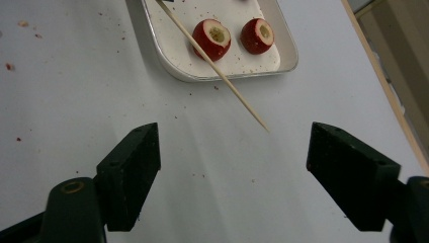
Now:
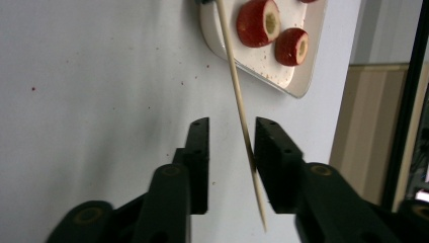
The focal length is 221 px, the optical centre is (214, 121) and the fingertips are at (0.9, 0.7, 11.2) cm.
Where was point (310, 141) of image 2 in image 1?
[345, 98]
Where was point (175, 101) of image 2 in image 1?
[177, 133]
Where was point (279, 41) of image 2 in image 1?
[242, 39]
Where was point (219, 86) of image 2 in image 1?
[209, 103]
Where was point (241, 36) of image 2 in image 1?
[203, 58]
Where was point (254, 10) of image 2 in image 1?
[198, 35]
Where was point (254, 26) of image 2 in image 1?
[205, 45]
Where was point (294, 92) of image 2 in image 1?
[288, 67]
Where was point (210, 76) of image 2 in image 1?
[197, 99]
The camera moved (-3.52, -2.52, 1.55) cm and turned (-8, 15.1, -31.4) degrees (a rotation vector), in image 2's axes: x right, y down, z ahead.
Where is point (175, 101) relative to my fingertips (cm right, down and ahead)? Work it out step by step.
Match in image 1: (177, 133)
Lens distortion: small
With the camera's turn undone = (177, 133) rotated by (8, -15.1, 31.4) degrees = (123, 63)
Parallax in x = 123 - 175 = -52 px
Pixels from centre = 123 - 214 = -91 px
Depth = (focal length * move right - pixels from centre * move ahead) / parallax = (221 * (-3.52) - (-91) * 1.55) / (-52) = (-777.92 - (-141.05)) / (-52) = -636.87 / (-52) = 12.2 cm
Right of the camera = (x - centre x) * depth / focal length = (175 - 214) * 12.2 / 221 = -2.2 cm
Down from the camera = (y - centre y) * depth / focal length = (101 - 121) * 12.2 / 221 = -1.1 cm
From the fingertips = (right, down, depth) - fingertips = (-2.2, -1.1, 12.2) - (0.9, 0.7, 11.2) = (-3.1, -1.8, 1.0) cm
Between the fingers? maybe
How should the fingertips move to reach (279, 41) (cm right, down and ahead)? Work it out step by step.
Match in image 1: (242, 39)
Lens distortion: small
With the camera's turn undone = (242, 39) rotated by (8, -15.1, 31.4) degrees = (235, 18)
Parallax in x = 235 - 279 = -44 px
Pixels from centre = 235 - 214 = 21 px
Depth = (focal length * move right - pixels from centre * move ahead) / parallax = (221 * (-3.52) - 21 * 1.55) / (-44) = (-777.92 - 32.55) / (-44) = -810.47 / (-44) = 18.4 cm
Right of the camera = (x - centre x) * depth / focal length = (279 - 214) * 18.4 / 221 = 5.4 cm
Down from the camera = (y - centre y) * depth / focal length = (41 - 121) * 18.4 / 221 = -6.7 cm
From the fingertips = (right, down, depth) - fingertips = (5.4, -6.7, 18.4) - (0.9, 0.7, 11.2) = (4.5, -7.4, 7.2) cm
Between the fingers? no
